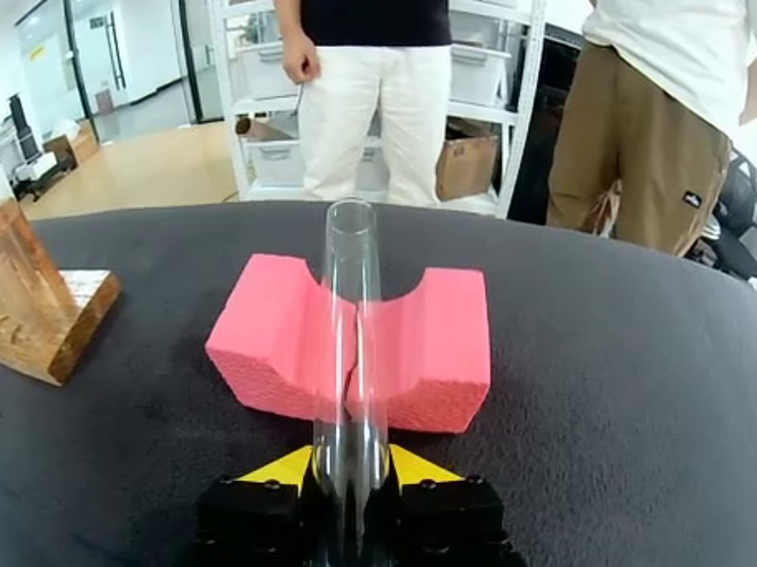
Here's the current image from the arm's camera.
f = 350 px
**If a person carried the rack located at (509, 118) to the pink foam block located at (433, 330), would they be moving it farther from the camera or closer to the camera?
A) closer B) farther**
A

**in the photo, does the rack located at (509, 118) have to go down or up to get to the pink foam block located at (433, 330)?
A) down B) up**
A

**Is the pink foam block located at (433, 330) skinnier than 0.02m?
A) Yes B) No**
B

